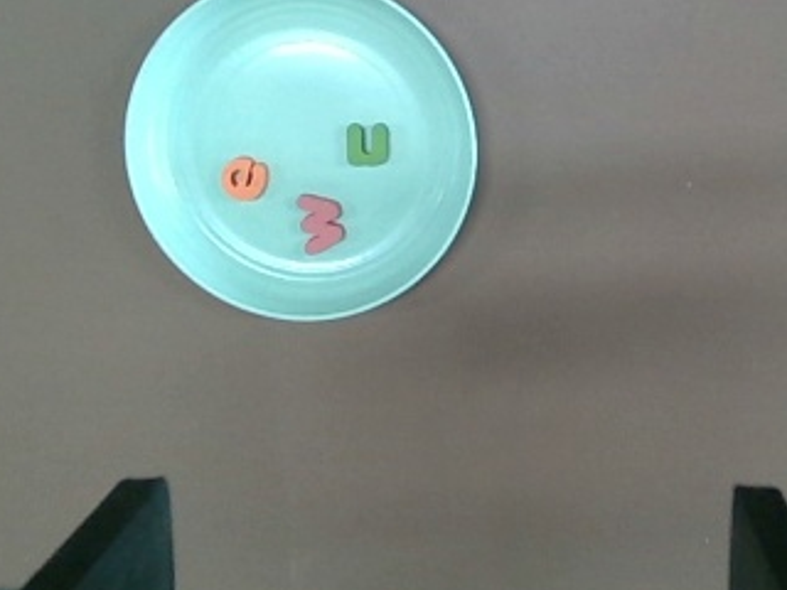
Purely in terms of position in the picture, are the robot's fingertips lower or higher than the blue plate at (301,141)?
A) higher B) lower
B
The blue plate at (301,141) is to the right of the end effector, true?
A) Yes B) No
B
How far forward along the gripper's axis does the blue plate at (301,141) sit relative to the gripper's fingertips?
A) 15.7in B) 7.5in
A
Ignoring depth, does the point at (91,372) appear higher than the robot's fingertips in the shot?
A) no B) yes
B
